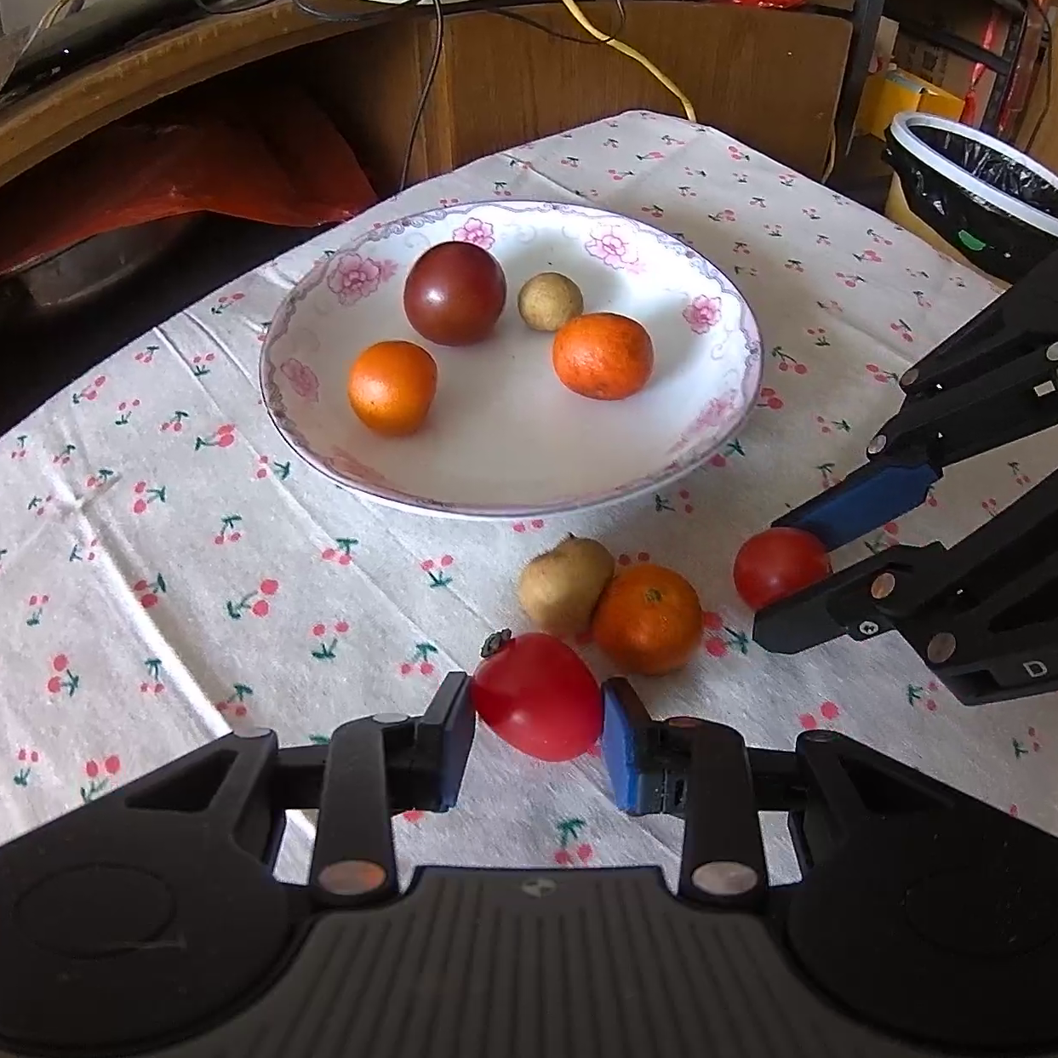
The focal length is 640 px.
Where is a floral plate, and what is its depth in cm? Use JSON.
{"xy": [729, 395], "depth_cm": 20.2}
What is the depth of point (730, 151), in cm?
36.3
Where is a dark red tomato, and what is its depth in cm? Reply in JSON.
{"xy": [454, 293], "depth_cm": 22.4}
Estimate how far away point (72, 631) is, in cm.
17.8
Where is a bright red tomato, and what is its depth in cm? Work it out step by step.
Position in the image: (538, 707)
Edge pixels: (494, 652), (592, 750)
Apparent size = sqrt((592 - 494)^2 + (750 - 652)^2) = 139 px
Actual size: about 3.4 cm
Depth = focal length * actual size / apparent size = 640 * 3.4 / 139 = 15.7 cm
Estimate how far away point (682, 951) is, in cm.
4.7
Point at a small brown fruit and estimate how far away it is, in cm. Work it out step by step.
Position in the image: (565, 584)
Edge pixels: (524, 565), (598, 600)
Apparent size = sqrt((598 - 524)^2 + (600 - 565)^2) = 82 px
Actual size: about 2.3 cm
Depth = focal length * actual size / apparent size = 640 * 2.3 / 82 = 18.0 cm
